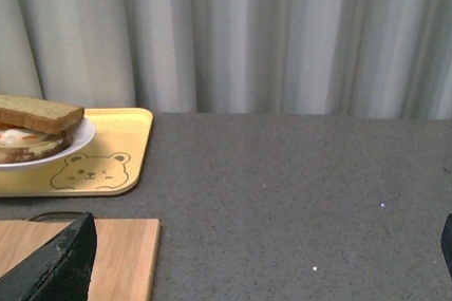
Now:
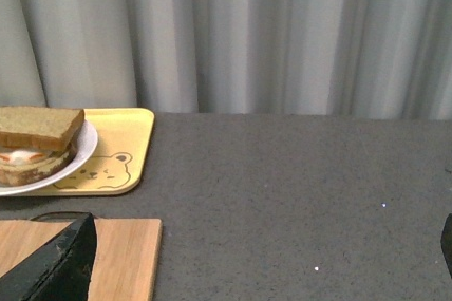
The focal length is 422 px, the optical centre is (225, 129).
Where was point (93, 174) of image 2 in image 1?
[91, 174]
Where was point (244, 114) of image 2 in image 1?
[243, 114]
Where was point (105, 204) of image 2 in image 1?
[103, 204]
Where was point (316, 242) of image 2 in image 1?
[314, 242]
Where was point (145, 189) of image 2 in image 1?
[143, 189]
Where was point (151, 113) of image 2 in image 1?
[149, 113]
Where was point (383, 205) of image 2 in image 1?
[382, 205]
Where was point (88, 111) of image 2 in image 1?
[87, 110]
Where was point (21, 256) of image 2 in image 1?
[19, 256]
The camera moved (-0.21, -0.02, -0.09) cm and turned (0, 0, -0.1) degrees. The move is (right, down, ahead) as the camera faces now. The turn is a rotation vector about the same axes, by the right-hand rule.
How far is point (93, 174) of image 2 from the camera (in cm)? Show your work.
Same point in image 1: (91, 174)
Lens distortion: small
Corrected for the turn = (91, 174) rotated by (0, 0, 0.1) degrees = (91, 174)
Disparity in x = 91 − 93 = -2 px, too small to triangulate
Depth by eye ≈ 59.2 cm
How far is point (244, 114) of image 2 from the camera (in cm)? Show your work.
Same point in image 1: (243, 114)
Lens distortion: small
Corrected for the turn = (243, 114) rotated by (0, 0, 0.1) degrees = (243, 114)
Disparity in x = 243 − 244 = -1 px, too small to triangulate
Depth by eye ≈ 76.3 cm
